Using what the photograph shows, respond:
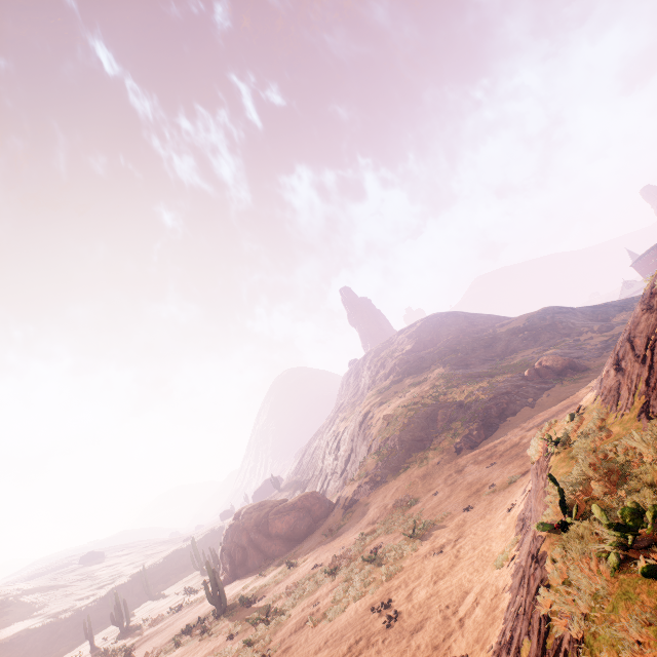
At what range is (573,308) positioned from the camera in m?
60.5

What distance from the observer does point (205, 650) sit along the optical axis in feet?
50.6

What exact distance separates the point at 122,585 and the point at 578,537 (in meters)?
76.2

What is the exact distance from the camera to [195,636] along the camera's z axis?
18.4m

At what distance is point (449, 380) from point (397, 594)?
3605 centimetres

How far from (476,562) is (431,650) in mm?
3497

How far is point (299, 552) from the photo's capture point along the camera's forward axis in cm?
2522

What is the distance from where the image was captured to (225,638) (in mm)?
15688

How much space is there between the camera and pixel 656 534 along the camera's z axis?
322 centimetres

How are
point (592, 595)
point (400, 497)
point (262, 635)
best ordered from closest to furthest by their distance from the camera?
point (592, 595)
point (262, 635)
point (400, 497)

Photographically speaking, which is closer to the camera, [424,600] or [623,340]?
[623,340]

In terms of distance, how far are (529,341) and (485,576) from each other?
2011 inches

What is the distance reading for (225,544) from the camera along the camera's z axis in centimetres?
3069

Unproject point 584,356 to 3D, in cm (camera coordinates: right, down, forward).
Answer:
(2977, 328, 3819)

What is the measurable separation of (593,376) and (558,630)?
36.0m

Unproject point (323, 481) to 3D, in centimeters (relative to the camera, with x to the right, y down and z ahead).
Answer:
(-75, 2502, 5356)

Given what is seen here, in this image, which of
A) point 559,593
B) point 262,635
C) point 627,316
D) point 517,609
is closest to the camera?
point 559,593

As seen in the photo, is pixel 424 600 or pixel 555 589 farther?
pixel 424 600

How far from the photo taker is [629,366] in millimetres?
7398

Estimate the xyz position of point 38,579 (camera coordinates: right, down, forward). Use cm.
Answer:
(-6599, 5711, 7475)

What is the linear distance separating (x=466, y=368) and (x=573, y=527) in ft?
170

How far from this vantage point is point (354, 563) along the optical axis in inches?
636

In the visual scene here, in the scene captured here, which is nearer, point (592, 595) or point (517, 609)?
point (592, 595)
